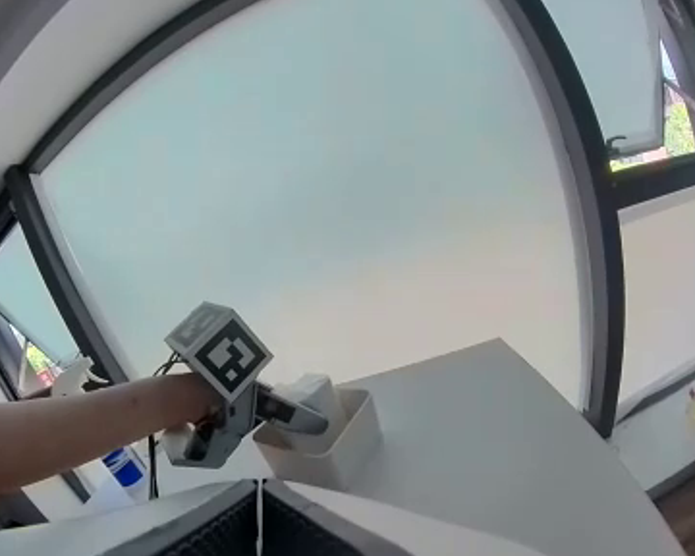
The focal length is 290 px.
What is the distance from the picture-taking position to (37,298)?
0.80 m

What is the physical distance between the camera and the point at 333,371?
874mm

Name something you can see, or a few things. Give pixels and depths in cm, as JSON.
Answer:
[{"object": "container", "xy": [350, 425], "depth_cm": 29.0}]

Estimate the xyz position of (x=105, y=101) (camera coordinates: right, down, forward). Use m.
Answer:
(-0.702, -0.619, 0.689)

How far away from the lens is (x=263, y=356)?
10.67 inches

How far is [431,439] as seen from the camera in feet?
1.06

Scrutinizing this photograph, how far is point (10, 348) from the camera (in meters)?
0.86

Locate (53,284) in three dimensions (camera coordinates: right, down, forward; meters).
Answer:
(-0.993, -0.036, 0.692)

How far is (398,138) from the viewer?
0.78 meters

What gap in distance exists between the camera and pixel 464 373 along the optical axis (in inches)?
17.10

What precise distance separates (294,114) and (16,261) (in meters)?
1.26

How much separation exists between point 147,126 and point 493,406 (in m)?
1.06

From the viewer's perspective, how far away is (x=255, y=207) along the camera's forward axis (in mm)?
790

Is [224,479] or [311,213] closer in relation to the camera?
[224,479]

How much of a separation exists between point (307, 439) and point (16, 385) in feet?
5.76

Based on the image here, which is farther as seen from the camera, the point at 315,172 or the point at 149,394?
the point at 315,172

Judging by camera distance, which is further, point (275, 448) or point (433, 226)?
point (433, 226)

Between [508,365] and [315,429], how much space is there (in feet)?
0.99
